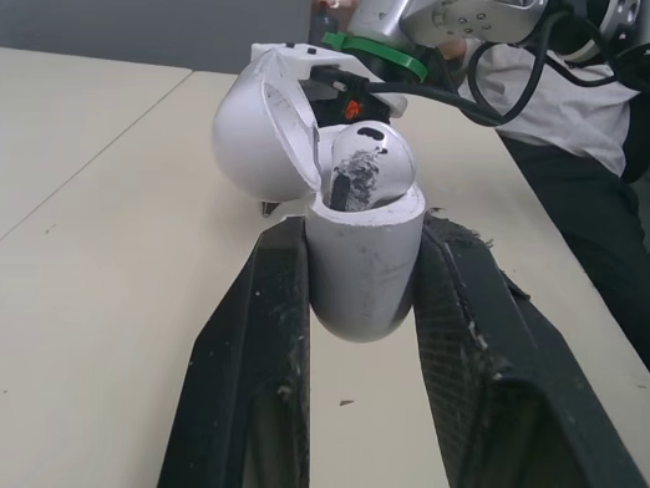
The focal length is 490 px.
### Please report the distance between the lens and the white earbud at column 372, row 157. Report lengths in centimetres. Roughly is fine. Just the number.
8

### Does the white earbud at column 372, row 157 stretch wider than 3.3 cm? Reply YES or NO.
NO

